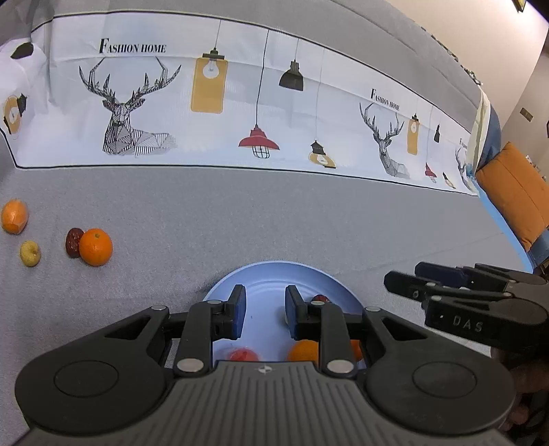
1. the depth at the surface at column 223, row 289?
approx. 236 mm
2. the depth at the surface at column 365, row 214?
approx. 436 mm
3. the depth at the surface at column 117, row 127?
approx. 349 mm
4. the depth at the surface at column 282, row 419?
approx. 42 mm
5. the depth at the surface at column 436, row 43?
approx. 534 mm
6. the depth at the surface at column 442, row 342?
approx. 61 mm
